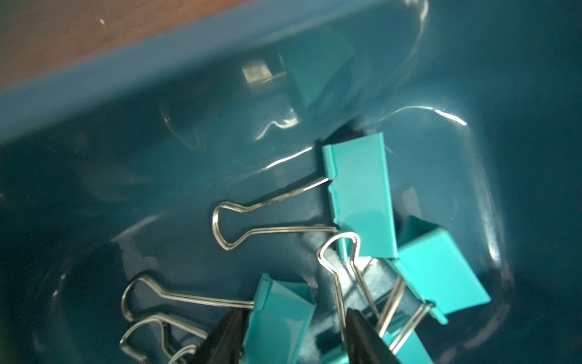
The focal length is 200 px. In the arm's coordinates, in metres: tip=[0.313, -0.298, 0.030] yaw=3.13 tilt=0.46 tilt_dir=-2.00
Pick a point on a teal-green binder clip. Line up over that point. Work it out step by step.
Teal-green binder clip: pixel (280, 318)
Going straight down, the gripper lands at: (291, 310)
Gap right in the picture ≈ -0.007 m
Gap up in the picture ≈ 0.003 m
Picture right, in the arm's axes = (cos(yaw), sin(yaw)) = (cos(3.13), sin(3.13)) = (-1.000, 0.012)
Picture up, in the arm's axes = (-sin(yaw), cos(yaw)) = (-0.012, -1.000)
Move = gap right × picture right + gap up × picture up = -0.007 × (-1.000, 0.012) + 0.003 × (-0.012, -1.000) = (0.007, -0.003) m
Goal = tip + move = (0.313, -0.298) + (0.007, -0.003) = (0.320, -0.301) m
Distance to move = √(0.007² + (-0.003)²) = 0.008 m
Lined up to begin with (within 0.02 m)? 0.008 < 0.02, so yes
